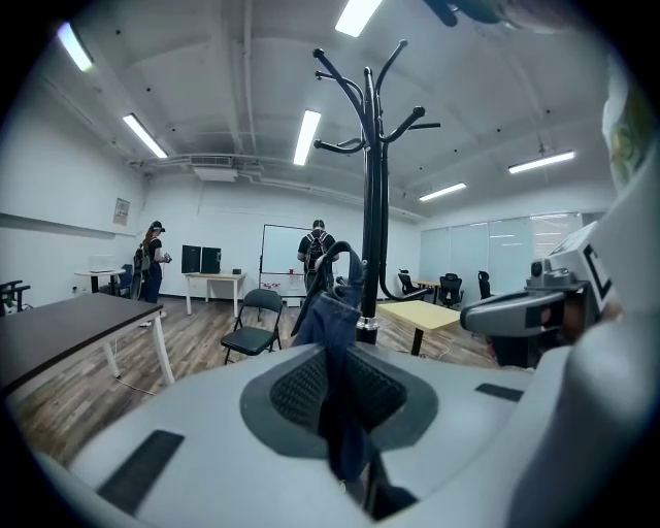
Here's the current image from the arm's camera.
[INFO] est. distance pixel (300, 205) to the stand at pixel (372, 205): 355 centimetres
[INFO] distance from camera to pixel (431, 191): 383 centimetres
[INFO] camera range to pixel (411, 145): 249 centimetres
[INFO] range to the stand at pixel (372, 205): 28 centimetres
